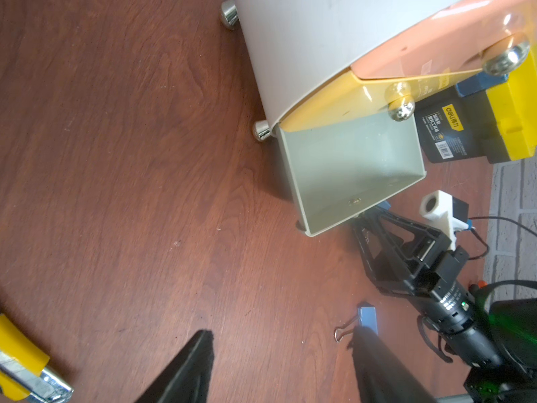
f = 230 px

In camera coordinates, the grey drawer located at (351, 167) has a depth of 31.0 cm.
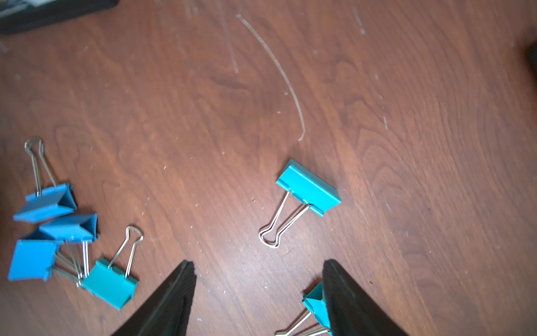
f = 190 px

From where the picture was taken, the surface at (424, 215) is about 16.8 cm away.
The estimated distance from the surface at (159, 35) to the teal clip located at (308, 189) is 19.0 cm.
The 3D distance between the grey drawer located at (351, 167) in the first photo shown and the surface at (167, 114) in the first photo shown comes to 23.4 cm.
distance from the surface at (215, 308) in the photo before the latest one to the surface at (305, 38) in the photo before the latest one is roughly 25.1 cm
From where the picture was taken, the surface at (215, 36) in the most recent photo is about 17.0 cm away.
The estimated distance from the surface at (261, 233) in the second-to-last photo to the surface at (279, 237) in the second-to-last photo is 2.6 cm.
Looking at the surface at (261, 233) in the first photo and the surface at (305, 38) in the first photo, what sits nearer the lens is the surface at (305, 38) in the first photo.
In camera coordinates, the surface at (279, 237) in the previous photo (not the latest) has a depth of 29.7 cm.
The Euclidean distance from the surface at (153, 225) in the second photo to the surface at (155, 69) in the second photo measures 14.8 cm.
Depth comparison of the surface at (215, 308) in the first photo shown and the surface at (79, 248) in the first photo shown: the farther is the surface at (215, 308) in the first photo shown.
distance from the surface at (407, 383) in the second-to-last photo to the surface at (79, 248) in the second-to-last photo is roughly 25.0 cm
